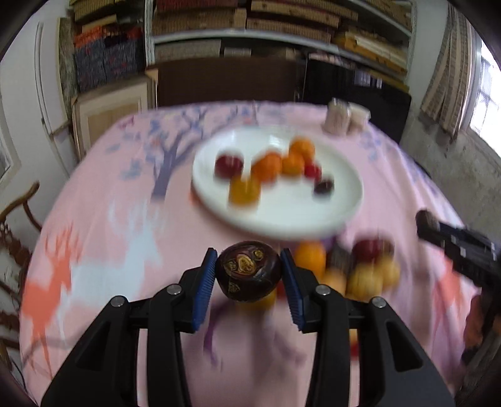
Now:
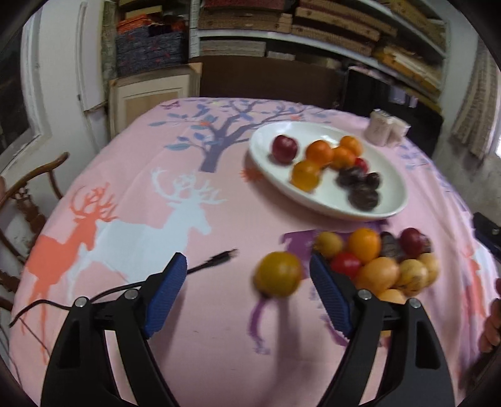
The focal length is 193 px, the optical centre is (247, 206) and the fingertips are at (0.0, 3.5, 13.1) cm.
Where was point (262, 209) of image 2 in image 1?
[207, 234]
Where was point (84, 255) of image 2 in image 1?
[65, 298]
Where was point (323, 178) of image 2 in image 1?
[269, 192]
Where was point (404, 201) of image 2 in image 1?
[359, 201]
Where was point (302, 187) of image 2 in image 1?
[244, 208]
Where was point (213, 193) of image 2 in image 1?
[163, 223]
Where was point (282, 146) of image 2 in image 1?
[224, 165]
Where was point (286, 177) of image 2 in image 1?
[226, 201]
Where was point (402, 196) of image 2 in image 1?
[358, 196]
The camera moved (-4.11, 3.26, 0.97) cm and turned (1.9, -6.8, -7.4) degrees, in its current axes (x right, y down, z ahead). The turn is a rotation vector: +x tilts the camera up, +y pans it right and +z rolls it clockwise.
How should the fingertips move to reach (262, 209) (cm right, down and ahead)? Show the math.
Match in image 1: (207, 234)
Lens distortion: small
With the camera's turn undone = (207, 234) rotated by (-1.9, 6.8, 7.4) degrees = (227, 236)
Parallax in x = 227 - 262 = -35 px
Pixels from centre = 227 - 247 = -20 px
Depth = (focal length * move right - pixels from centre * move ahead) / parallax = (193 * (-4.11) - (-20) * 0.97) / (-35) = (-793.23 - (-19.4)) / (-35) = -773.83 / (-35) = 22.1 cm
Right of the camera = (x - centre x) * depth / focal length = (262 - 247) * 22.1 / 193 = 1.7 cm
Down from the camera = (y - centre y) * depth / focal length = (209 - 206) * 22.1 / 193 = 0.3 cm
Offset = (right, down, depth) - fingertips = (1.7, 0.3, 22.1) - (0.0, 3.5, 13.1) = (1.7, -3.2, 9.0) cm
Is that point where the fingertips would close? no
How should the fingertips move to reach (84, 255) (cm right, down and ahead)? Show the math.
Match in image 1: (65, 298)
Lens distortion: too large to triangulate
Depth by eye: about 14.3 cm
Right of the camera: about -17.0 cm
Down from the camera: about 5.2 cm
Offset = (right, down, depth) - fingertips = (-17.0, 5.2, 14.3) - (0.0, 3.5, 13.1) = (-17.0, 1.7, 1.2) cm
Is that point where the fingertips would close? no
